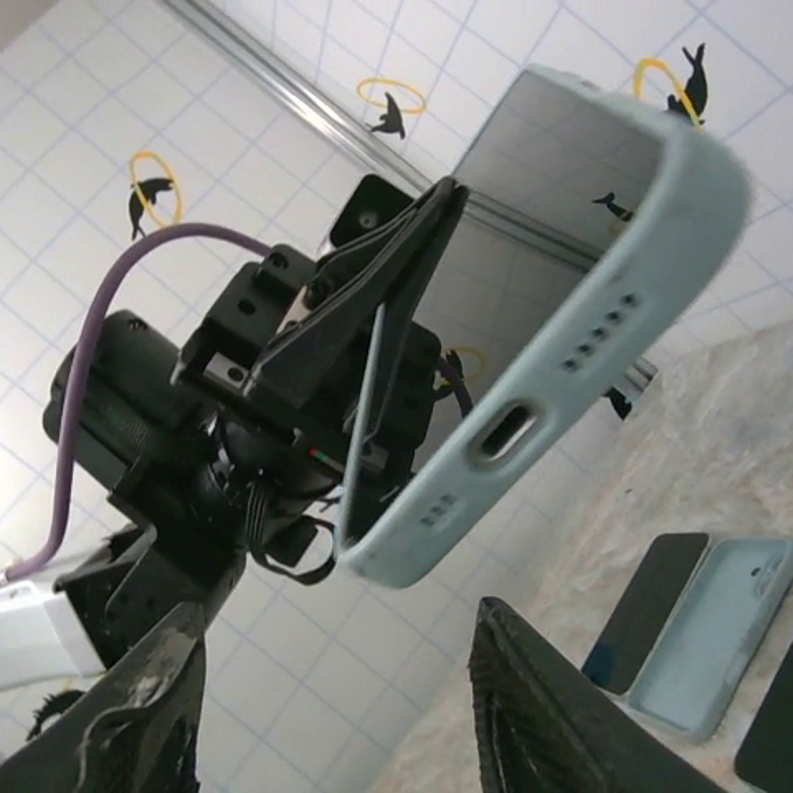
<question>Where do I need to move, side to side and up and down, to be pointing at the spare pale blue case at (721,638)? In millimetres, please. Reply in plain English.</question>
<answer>Lining the jaws up with the spare pale blue case at (721,638) requires a translation of 256 millimetres right and 256 millimetres down.</answer>
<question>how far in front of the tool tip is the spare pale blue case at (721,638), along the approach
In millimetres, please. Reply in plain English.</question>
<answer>Along where the gripper points, the separation between its tips and the spare pale blue case at (721,638) is 244 millimetres.</answer>
